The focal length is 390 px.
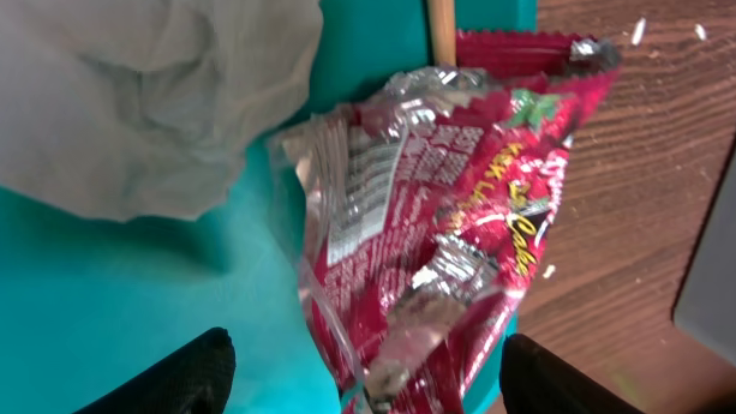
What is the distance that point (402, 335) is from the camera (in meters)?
0.094

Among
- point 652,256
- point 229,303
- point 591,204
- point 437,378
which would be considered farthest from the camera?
point 652,256

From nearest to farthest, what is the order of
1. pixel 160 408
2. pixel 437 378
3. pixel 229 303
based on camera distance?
1. pixel 160 408
2. pixel 437 378
3. pixel 229 303

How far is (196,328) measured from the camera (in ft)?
0.381

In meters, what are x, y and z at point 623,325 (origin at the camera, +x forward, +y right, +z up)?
(0.195, 0.130, -0.060)

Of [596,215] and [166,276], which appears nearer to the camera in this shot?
[166,276]

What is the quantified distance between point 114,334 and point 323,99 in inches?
3.45

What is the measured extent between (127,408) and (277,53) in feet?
0.224

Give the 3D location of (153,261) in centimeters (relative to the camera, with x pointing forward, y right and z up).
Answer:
(10.2, -5.7, -1.4)

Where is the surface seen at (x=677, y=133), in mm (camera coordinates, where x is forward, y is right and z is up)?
(141, 113, 27)

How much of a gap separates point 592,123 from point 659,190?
0.054 m

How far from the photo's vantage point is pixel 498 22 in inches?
3.82

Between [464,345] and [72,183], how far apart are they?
93mm

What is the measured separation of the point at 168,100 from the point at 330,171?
35 millimetres

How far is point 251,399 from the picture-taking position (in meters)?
0.138

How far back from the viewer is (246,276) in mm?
113

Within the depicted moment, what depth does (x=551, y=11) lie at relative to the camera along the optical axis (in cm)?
10.5

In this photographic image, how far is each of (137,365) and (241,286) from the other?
0.132 feet

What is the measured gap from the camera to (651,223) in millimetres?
162

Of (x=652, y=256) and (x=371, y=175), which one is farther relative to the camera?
(x=652, y=256)

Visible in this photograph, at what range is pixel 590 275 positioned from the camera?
6.56 inches

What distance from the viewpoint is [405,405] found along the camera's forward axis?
91 mm

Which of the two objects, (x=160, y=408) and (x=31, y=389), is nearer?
(x=160, y=408)
